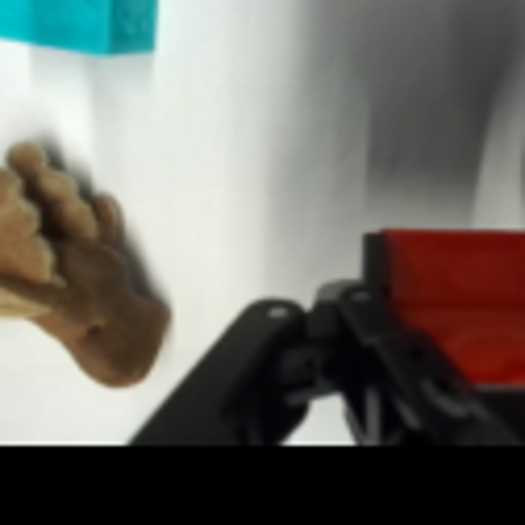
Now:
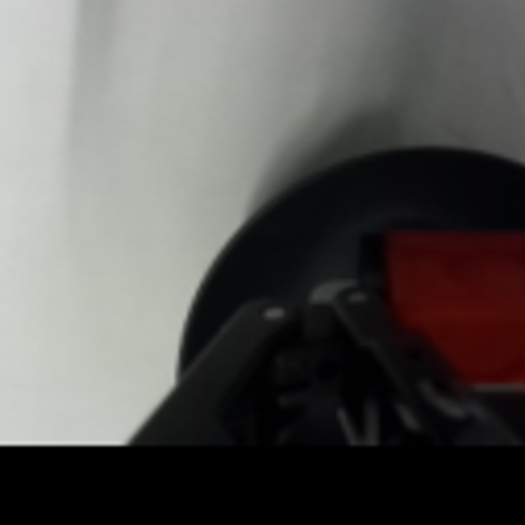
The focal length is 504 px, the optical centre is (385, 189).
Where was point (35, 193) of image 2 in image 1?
[351, 113]
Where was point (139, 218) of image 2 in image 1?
[438, 123]
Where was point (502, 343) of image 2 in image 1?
moved
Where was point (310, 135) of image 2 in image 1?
out of view
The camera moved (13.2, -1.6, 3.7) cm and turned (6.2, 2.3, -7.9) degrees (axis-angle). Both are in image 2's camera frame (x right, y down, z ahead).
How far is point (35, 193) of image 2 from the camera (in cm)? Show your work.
Same point in image 1: (351, 113)
Lens distortion: small
With the camera's turn undone = (351, 113) rotated by (-6.2, -2.3, 7.9) degrees = (338, 162)
Parallax in x = 338 - 35 = 303 px
Pixels from centre = 338 - 385 = -47 px
Depth = (focal length * move right - pixels from centre * move ahead) / parallax = (504 * 13.2 - (-47) * 3.7) / 303 = (6652.8 - (-173.9)) / 303 = 6826.7 / 303 = 22.5 cm
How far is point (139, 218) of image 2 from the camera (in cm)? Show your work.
Same point in image 1: (438, 123)
Lens distortion: small
With the camera's turn undone = (438, 123) rotated by (-6.2, -2.3, 7.9) degrees = (422, 184)
Parallax in x = 422 - 139 = 283 px
Pixels from centre = 422 - 385 = 37 px
Depth = (focal length * move right - pixels from centre * move ahead) / parallax = (504 * 13.2 - 37 * 3.7) / 283 = (6652.8 - 136.9) / 283 = 6515.9 / 283 = 23.0 cm
